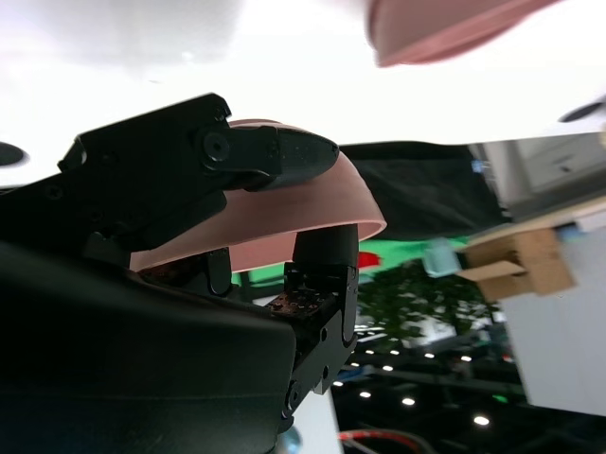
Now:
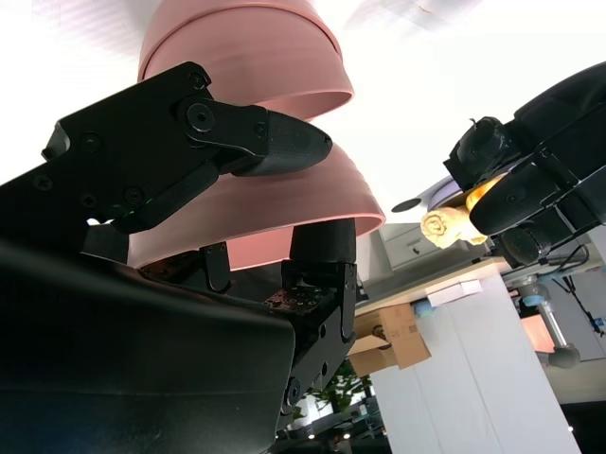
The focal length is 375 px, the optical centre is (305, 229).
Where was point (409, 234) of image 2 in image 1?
[560, 149]
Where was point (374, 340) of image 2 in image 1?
[507, 265]
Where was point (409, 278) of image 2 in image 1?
[554, 200]
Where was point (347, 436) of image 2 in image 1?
[465, 358]
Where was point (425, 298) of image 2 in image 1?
[572, 223]
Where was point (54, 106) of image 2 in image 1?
[253, 40]
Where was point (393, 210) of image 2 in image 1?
[561, 119]
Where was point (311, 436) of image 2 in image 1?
[429, 355]
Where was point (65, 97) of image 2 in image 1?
[264, 30]
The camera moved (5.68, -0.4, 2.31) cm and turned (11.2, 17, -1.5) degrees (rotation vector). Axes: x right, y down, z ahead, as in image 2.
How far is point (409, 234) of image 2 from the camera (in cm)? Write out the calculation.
Match in image 1: (560, 149)
Lens distortion: small
Without the rotation = (560, 149) rotated by (-11.2, -17, 1.5) degrees = (419, 234)
Disparity in x = 419 - 409 = 10 px
Pixels from centre = 419 - 305 = 114 px
Depth = (focal length × move right - pixels from centre × move ahead) / disparity = (375 × 5.68 - 114 × 2.31) / 10 = (2130 - 263.34) / 10 = 1866.66 / 10 = 186.7 cm
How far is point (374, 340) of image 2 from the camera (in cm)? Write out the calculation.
Match in image 1: (507, 265)
Lens distortion: small
Without the rotation = (507, 265) rotated by (-11.2, -17, 1.5) degrees = (383, 338)
Disparity in x = 383 - 374 = 9 px, too small to triangulate
Depth ≈ 187.5 cm
